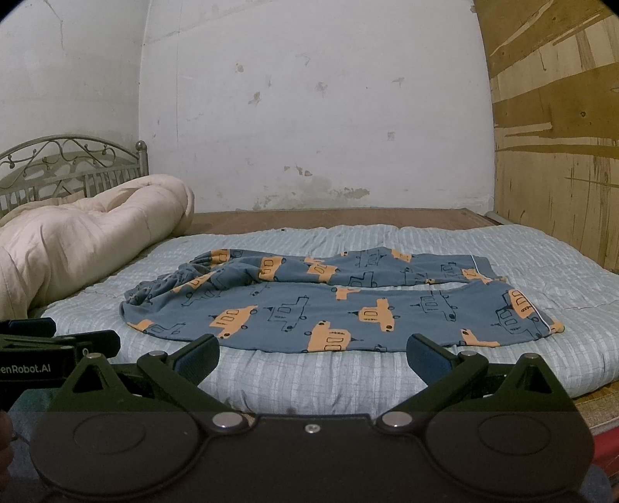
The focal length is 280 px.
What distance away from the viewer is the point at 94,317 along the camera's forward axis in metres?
0.349

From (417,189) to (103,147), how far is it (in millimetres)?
2037

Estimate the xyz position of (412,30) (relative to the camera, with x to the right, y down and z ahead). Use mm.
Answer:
(577, -1378, 1197)

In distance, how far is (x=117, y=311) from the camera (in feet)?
1.226

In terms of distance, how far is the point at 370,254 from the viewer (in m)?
0.568

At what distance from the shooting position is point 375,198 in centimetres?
159.8

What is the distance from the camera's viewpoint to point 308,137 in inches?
61.62

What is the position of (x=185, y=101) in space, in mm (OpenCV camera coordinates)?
(-888, -1146, 1638)

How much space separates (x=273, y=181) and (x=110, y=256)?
1.221 metres

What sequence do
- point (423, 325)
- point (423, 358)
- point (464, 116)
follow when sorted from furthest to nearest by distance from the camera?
point (464, 116), point (423, 325), point (423, 358)

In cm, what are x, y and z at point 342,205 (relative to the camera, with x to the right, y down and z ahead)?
(16.9, -35.2, 165.5)

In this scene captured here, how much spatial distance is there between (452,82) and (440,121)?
267 mm

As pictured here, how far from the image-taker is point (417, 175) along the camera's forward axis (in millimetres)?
1496

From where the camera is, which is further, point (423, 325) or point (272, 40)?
point (272, 40)

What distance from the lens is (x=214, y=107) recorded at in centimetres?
161.4

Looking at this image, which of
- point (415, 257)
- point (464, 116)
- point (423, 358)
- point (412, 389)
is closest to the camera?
point (423, 358)

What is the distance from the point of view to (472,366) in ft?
0.259

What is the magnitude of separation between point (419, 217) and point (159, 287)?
117.3cm

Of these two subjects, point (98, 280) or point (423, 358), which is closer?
point (423, 358)

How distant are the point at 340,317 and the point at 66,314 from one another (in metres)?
0.471

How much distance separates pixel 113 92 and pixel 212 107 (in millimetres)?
826

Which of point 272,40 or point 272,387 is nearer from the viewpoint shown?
point 272,387

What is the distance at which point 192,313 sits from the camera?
1.229ft
